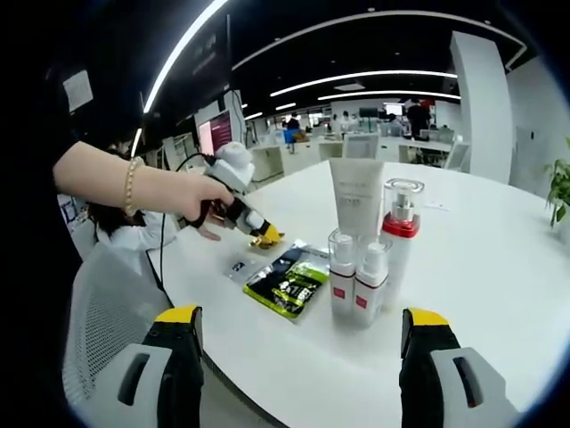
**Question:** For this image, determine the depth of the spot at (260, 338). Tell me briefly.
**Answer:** Roughly 21 centimeters from the viewpoint.

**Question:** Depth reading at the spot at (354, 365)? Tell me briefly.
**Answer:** That's 16 centimeters.

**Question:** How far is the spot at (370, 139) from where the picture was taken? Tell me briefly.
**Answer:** I'd say 176 centimeters.

